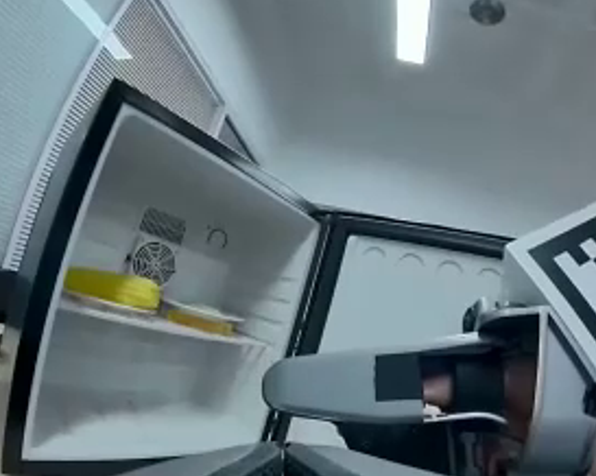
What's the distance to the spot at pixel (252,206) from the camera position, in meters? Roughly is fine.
0.57
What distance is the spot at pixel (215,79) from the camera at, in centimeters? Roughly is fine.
219
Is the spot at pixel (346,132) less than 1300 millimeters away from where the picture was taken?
No
